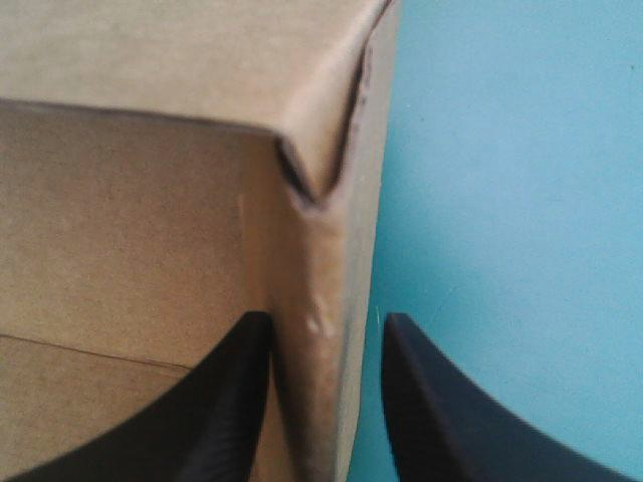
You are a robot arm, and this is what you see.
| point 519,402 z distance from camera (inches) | 9 |
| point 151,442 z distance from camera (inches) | 3 |
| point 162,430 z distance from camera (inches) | 3 |
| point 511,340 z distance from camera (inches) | 9 |
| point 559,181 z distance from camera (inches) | 9 |
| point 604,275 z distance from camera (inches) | 9 |
